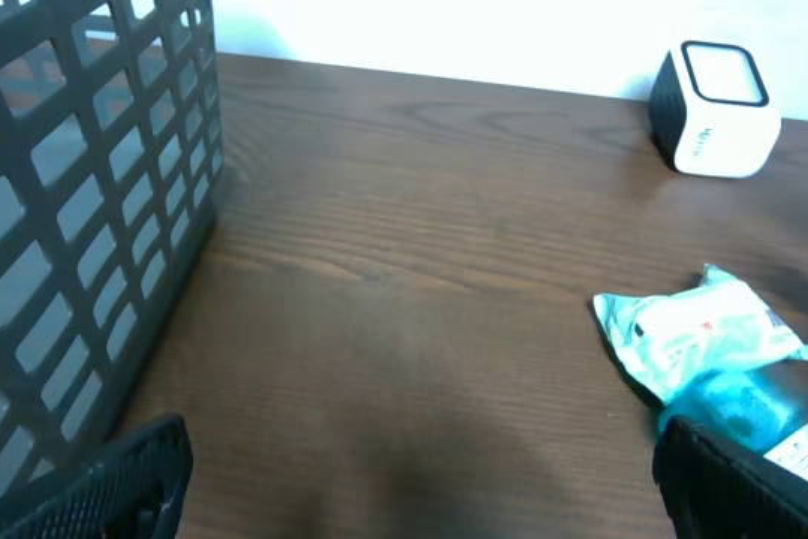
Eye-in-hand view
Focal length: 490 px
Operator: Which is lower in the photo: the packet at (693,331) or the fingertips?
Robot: In the photo, the fingertips appear lower than the packet at (693,331).
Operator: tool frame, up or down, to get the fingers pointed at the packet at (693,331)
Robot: In gripper coordinates, pointing straight at the packet at (693,331) requires the gripper to move down.
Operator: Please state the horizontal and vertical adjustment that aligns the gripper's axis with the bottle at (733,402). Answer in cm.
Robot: The alignment correction needed for the bottle at (733,402) in the gripper's own frame is 15.4 centimetres to the right and 8.9 centimetres down.
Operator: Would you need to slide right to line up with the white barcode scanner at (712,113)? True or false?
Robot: True.
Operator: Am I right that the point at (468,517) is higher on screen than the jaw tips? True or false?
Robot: False.
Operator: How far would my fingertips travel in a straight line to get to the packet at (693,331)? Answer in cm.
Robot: The fingertips are 23.8 centimetres from the packet at (693,331).
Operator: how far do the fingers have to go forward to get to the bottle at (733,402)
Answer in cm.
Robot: The bottle at (733,402): 11.2 centimetres.
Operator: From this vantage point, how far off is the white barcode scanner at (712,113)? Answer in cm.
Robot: Maybe 41.7 centimetres.
